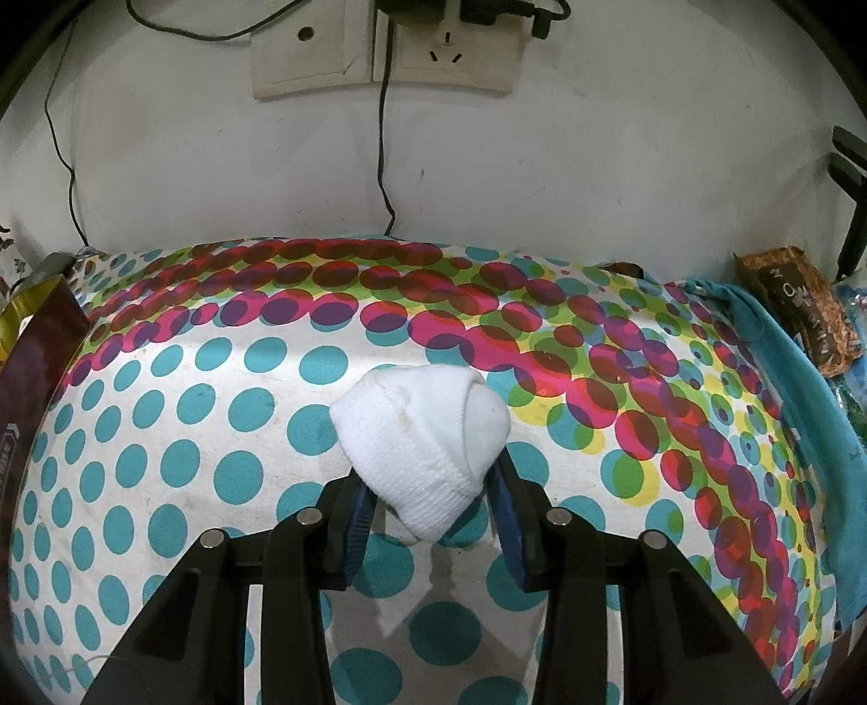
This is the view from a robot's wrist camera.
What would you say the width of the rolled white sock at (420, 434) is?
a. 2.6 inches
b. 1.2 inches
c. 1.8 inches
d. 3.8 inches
c.
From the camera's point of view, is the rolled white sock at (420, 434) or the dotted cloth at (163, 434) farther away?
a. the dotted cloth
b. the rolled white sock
a.
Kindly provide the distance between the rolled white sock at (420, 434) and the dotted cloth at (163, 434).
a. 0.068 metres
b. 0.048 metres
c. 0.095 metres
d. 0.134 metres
d.
